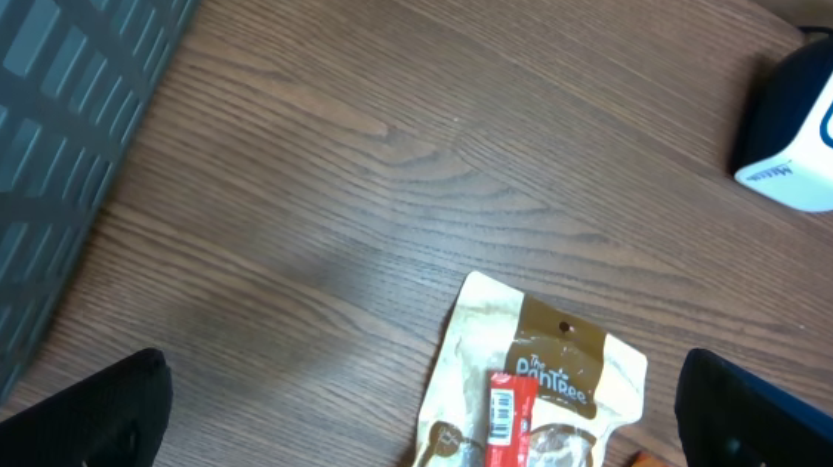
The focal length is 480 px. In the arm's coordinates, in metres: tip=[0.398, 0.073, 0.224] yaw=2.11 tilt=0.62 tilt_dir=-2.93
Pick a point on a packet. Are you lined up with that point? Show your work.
Packet: at (511, 336)
Where the gripper would land if lowered vertically: (333, 298)
Gap right in the picture ≈ 0.118 m
Gap up in the picture ≈ -0.023 m
Picture right, in the arm's axes = (cos(yaw), sin(yaw)) = (cos(2.11), sin(2.11)) = (-0.513, 0.858)
Picture up, in the arm's axes = (-sin(yaw), cos(yaw)) = (-0.858, -0.513)
Move = gap right × picture right + gap up × picture up = 0.118 × (-0.513, 0.858) + (-0.023) × (-0.858, -0.513) = (-0.041, 0.113) m
New position = tip + move = (0.398, 0.073) + (-0.041, 0.113) = (0.357, 0.186) m
Distance to move = √((-0.041)² + 0.113²) = 0.120 m
Lined up (within 0.02 m)? 0.120 ≥ 0.02, so no
